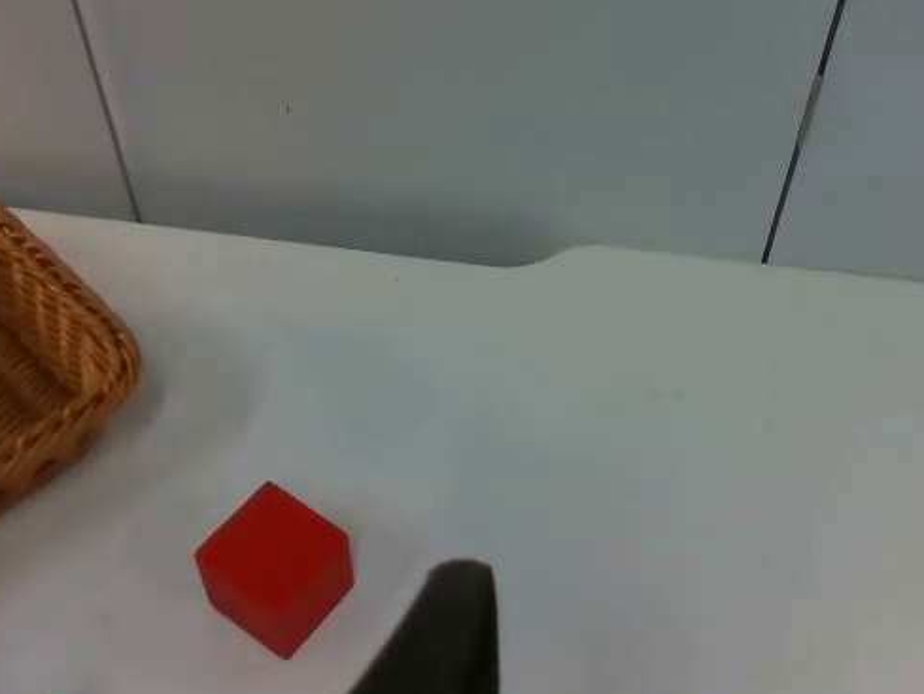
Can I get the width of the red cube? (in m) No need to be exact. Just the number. 0.06
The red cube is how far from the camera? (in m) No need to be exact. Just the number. 0.51
